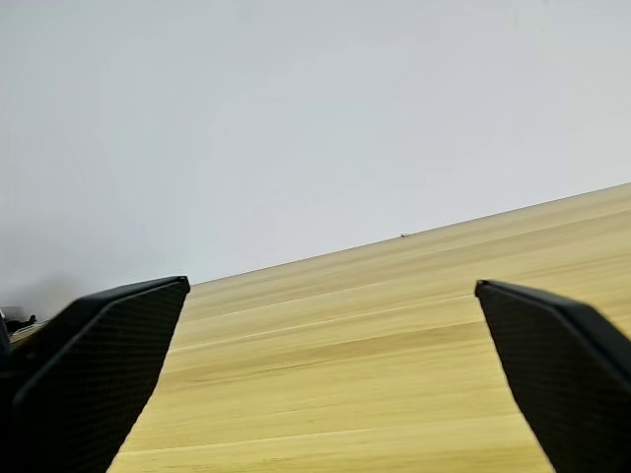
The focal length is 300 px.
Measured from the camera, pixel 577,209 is 61.3 cm away.
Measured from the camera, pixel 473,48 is 67.7 cm away.
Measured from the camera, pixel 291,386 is 28.3 cm away.
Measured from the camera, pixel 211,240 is 91.6 cm away.
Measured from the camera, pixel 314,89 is 74.8 cm away.
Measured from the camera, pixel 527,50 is 66.3 cm away.
